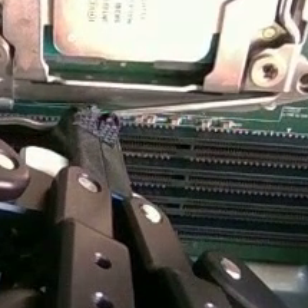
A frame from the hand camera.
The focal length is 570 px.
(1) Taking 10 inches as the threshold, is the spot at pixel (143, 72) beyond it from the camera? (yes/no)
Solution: no
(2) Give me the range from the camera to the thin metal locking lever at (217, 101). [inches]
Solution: 6.2 inches
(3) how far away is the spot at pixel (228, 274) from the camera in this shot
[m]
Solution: 0.119 metres
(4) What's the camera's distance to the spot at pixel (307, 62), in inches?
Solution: 6.1 inches
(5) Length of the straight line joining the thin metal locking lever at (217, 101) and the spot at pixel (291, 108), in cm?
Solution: 2.1 centimetres
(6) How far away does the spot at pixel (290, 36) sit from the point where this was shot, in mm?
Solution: 147 millimetres
